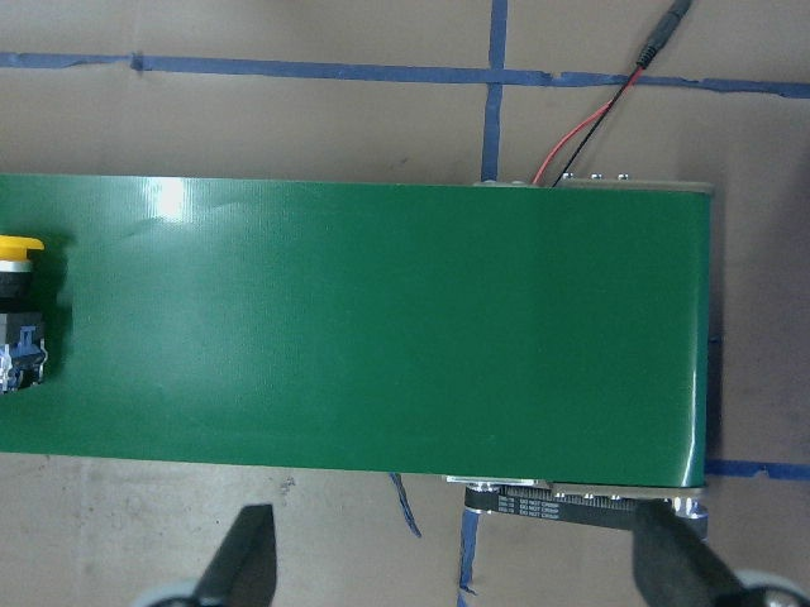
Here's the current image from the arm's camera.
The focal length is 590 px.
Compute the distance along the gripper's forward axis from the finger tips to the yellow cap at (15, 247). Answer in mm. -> 152
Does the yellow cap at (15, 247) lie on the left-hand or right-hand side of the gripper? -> left
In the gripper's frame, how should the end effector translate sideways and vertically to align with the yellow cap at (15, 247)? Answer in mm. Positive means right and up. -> -216, 70
